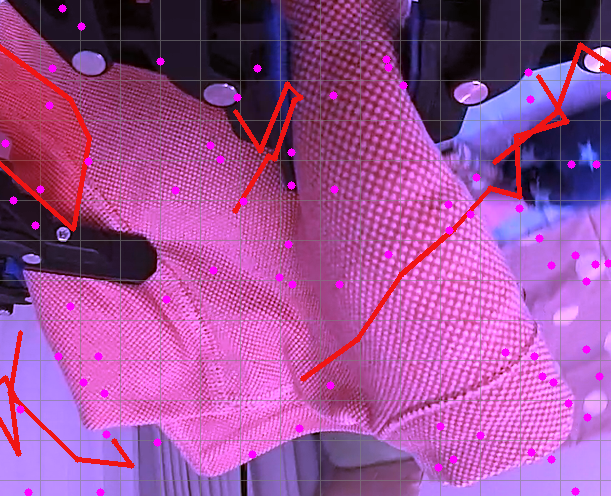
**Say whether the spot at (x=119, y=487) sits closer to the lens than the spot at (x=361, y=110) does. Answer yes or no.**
no

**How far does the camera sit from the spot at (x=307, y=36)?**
0.09 m

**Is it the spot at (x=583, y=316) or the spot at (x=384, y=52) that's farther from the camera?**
the spot at (x=583, y=316)

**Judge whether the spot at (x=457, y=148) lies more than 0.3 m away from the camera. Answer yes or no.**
yes

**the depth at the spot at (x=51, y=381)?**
0.98 m

